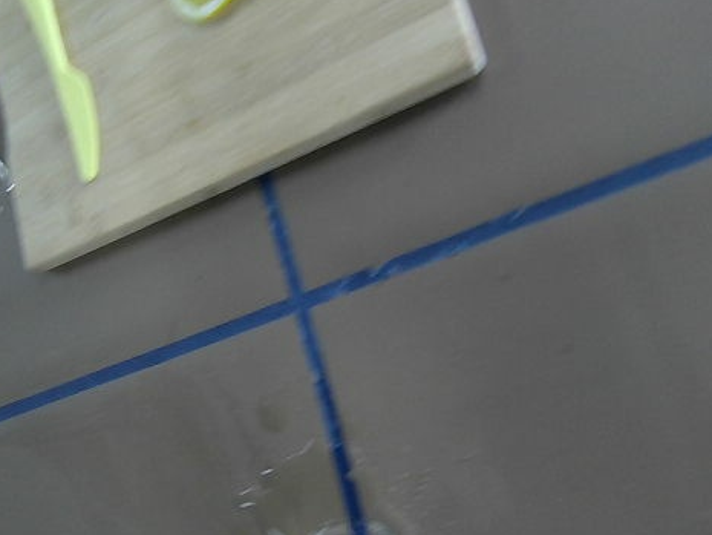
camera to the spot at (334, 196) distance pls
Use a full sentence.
The camera sees the spot at (334, 196) at a depth of 42.1 centimetres.

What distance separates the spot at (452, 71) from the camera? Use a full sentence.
The spot at (452, 71) has a depth from the camera of 38.4 centimetres.

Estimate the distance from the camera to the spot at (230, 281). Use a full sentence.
The camera sees the spot at (230, 281) at a depth of 44.3 centimetres.

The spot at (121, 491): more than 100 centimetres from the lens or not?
No.

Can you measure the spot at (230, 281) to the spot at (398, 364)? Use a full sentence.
From the spot at (230, 281) to the spot at (398, 364) it is 12.1 centimetres.

